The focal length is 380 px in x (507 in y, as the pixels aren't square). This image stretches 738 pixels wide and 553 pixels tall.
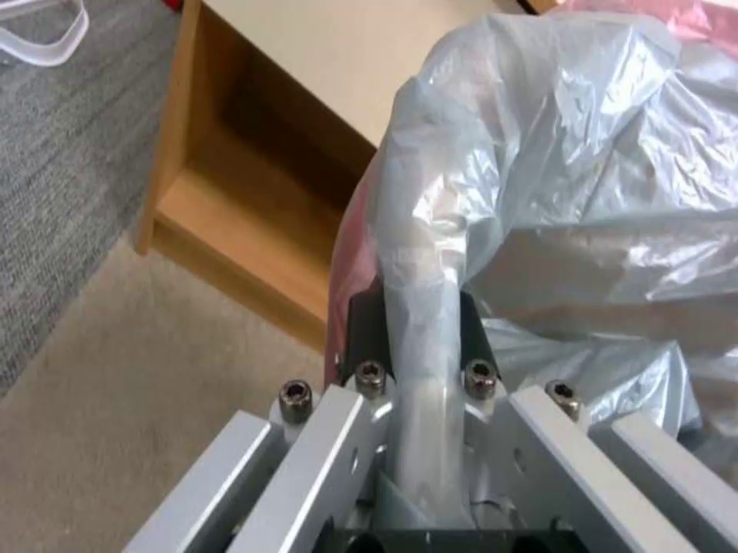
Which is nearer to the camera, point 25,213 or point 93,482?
point 93,482

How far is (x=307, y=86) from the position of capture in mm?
342

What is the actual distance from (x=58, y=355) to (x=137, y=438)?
102 millimetres

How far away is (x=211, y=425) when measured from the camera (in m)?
0.43

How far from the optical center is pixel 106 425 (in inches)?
14.74

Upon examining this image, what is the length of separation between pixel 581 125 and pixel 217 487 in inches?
5.23

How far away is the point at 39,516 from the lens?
31.9 cm

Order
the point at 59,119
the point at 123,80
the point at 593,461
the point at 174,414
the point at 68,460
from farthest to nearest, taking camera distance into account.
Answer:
the point at 123,80 → the point at 59,119 → the point at 174,414 → the point at 68,460 → the point at 593,461

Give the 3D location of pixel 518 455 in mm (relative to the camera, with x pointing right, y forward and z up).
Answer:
(33, 82, -30)

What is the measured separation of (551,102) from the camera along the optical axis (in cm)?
11.7

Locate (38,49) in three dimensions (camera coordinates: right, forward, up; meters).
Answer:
(-0.454, 0.512, 0.235)

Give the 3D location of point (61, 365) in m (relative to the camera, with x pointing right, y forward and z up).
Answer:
(-0.311, 0.375, -0.067)

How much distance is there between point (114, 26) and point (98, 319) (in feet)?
1.45

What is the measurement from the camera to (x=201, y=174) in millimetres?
502

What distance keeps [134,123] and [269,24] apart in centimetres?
37.1

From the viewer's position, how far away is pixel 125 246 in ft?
1.53

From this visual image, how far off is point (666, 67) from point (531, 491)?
5.11 inches

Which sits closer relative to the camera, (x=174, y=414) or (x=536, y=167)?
(x=536, y=167)

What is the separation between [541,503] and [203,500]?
6.6 centimetres

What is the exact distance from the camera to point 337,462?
74mm

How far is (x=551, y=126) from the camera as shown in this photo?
122 millimetres

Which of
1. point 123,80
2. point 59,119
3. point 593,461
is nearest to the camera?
point 593,461

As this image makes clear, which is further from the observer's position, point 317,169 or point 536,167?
point 317,169
